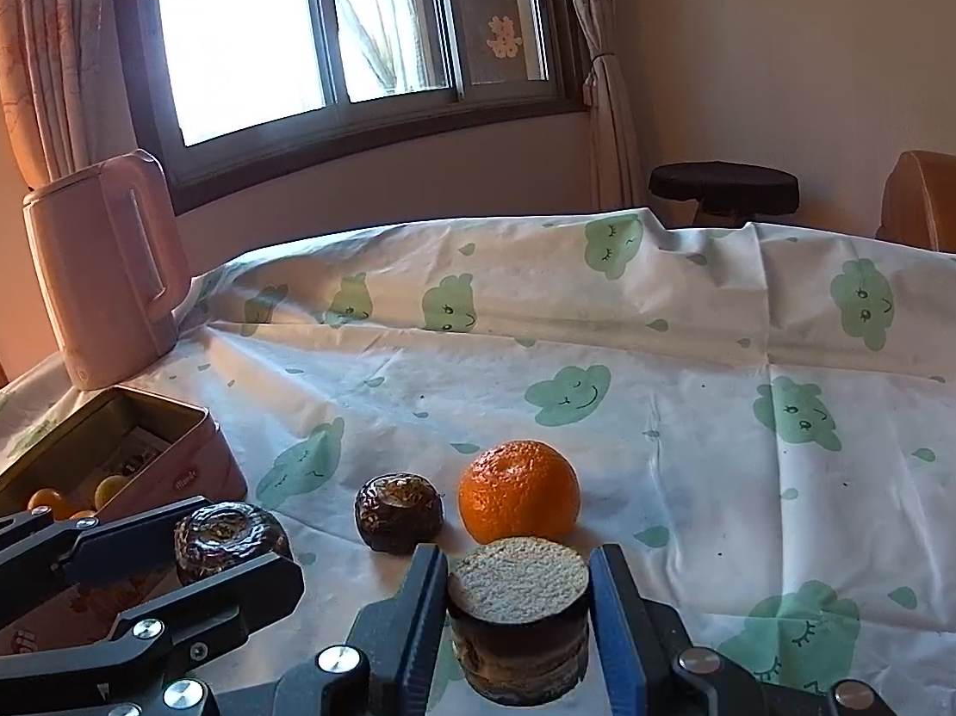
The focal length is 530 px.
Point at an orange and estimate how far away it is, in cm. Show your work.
Location: (518, 487)
Endpoints: (458, 492), (578, 490)
Size in pixels = sqrt((578 - 458)^2 + (492 - 490)^2) = 120 px
True size ≈ 4.6 cm
Distance = focal length * true size / size in pixels = 530 * 4.6 / 120 = 20.3 cm
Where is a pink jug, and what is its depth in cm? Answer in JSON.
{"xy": [108, 249], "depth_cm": 36.6}
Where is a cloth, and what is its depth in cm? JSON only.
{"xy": [801, 472], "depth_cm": 21.0}
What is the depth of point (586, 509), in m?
0.215
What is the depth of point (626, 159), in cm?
208.5
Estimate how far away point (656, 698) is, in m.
0.071
